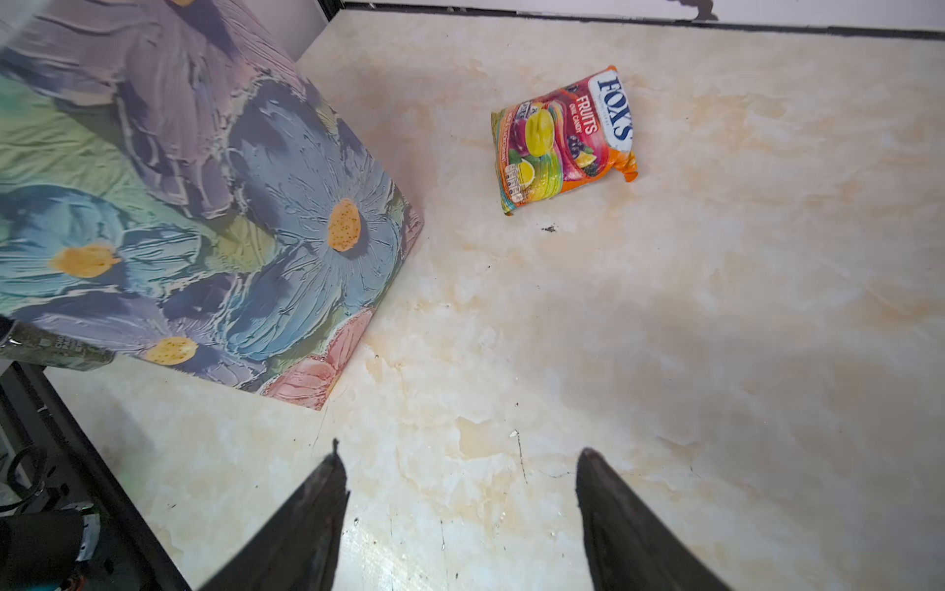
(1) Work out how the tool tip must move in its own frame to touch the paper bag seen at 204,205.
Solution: left by 11.5 centimetres, up by 4.7 centimetres and forward by 9.1 centimetres
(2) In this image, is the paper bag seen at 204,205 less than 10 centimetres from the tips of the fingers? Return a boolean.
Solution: false
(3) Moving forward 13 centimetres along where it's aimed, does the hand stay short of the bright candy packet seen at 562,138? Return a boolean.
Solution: true
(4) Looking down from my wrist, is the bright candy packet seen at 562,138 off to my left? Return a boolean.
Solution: false
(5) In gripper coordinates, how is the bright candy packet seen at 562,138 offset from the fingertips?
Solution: right by 10.5 centimetres, up by 5.8 centimetres and forward by 28.2 centimetres
